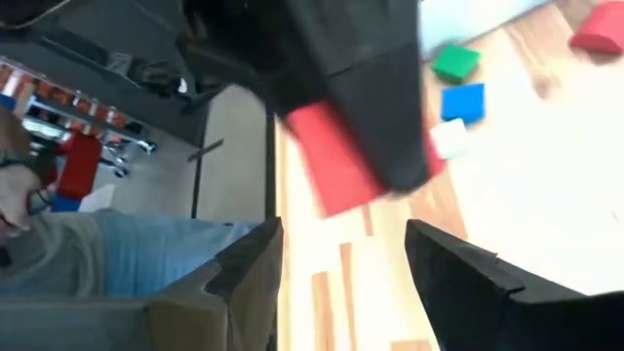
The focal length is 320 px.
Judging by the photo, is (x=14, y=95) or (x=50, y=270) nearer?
(x=50, y=270)

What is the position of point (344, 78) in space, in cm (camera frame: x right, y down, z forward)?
(0.7, -2.3, 7.3)

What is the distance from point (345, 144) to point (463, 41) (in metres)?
0.322

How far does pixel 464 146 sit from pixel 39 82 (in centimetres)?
289.4

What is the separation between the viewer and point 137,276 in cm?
73.6

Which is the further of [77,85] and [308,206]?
[77,85]

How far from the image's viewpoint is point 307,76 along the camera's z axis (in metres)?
0.079

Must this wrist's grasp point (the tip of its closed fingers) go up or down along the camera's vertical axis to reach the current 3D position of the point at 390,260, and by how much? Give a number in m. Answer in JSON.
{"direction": "down", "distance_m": 0.063}

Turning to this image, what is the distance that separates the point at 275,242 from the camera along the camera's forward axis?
0.302 ft

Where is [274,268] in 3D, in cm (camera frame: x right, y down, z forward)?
(-1.2, 2.7, 9.3)

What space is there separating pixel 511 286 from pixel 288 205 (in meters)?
0.372

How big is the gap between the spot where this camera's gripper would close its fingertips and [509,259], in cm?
20.7

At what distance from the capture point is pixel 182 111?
69.9 centimetres

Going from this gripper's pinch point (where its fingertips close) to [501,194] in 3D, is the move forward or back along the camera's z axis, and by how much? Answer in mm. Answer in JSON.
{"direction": "forward", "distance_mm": 160}

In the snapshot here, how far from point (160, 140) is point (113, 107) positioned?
3.119 feet

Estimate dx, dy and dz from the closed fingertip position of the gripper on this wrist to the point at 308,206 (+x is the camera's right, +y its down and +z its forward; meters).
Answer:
(-0.020, 0.018, 0.292)

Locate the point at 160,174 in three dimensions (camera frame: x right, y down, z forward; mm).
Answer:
(-1312, -28, 2665)

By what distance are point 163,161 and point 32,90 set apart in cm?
96.6

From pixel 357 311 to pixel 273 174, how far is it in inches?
8.98

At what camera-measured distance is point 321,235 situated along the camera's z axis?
0.374 m

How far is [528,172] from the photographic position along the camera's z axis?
0.262m

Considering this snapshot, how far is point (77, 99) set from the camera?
8.012ft

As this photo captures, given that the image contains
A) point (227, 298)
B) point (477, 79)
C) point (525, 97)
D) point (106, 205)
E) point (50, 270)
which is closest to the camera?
point (227, 298)

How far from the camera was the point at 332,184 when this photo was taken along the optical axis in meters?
0.086

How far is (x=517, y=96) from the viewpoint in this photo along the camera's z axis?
28.7cm

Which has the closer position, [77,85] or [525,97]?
[525,97]

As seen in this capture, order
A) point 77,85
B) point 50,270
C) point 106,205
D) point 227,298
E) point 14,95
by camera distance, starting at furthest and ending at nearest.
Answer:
point 14,95
point 77,85
point 106,205
point 50,270
point 227,298
